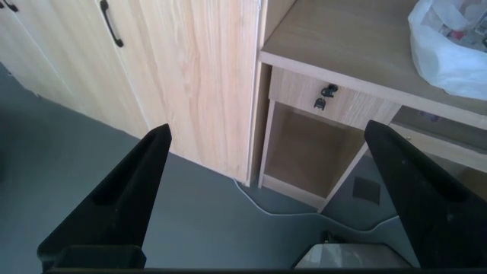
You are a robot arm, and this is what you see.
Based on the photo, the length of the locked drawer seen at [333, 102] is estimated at 0.29 m.
